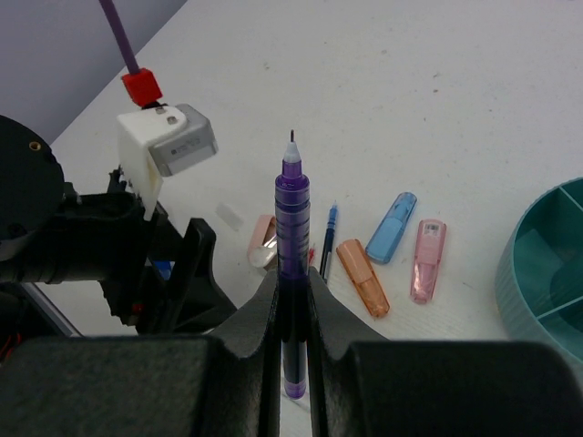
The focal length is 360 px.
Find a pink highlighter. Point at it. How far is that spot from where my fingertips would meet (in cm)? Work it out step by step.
Where the fingertips would meet: at (295, 267), depth ≈ 14.9 cm
Pink highlighter: at (432, 229), depth ≈ 35.8 cm
Ahead = object depth - fingertip depth = 35.8 - 14.9 = 20.9 cm
Right of the fingertips ≈ 13.5 cm
Down from the fingertips ≈ -1.2 cm
Distance = sqrt(ahead^2 + right^2 + down^2) = sqrt(20.9^2 + 13.5^2 + (-1.2)^2) = 24.9 cm
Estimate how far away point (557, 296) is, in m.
0.282
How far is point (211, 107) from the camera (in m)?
0.557
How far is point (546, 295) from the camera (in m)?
0.295
